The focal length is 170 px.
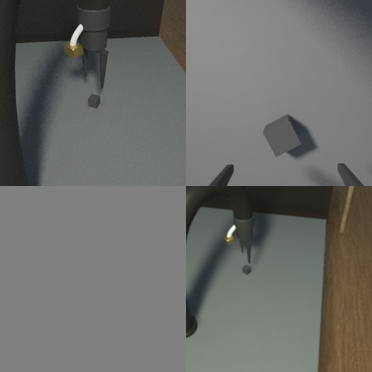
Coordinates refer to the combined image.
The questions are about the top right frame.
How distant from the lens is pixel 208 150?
0.623 feet

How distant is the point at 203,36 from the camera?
7.19 inches

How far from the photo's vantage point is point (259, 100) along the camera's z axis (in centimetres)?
18.5

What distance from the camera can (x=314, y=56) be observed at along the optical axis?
181mm

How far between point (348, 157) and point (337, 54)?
11.6cm

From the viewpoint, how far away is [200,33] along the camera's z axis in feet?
0.599

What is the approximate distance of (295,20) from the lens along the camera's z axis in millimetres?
179

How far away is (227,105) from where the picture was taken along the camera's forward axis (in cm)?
18.6

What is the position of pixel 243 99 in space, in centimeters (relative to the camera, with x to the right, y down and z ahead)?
(-3.9, 0.8, 18.6)

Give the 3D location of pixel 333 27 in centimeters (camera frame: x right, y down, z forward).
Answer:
(5.8, -7.0, 17.8)

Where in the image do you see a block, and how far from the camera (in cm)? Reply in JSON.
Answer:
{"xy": [281, 135], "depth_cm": 15.9}

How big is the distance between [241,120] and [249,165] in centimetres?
5.2

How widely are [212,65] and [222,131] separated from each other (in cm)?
7.1

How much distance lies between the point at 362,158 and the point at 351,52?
0.398 feet

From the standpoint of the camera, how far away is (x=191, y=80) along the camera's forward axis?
0.609ft
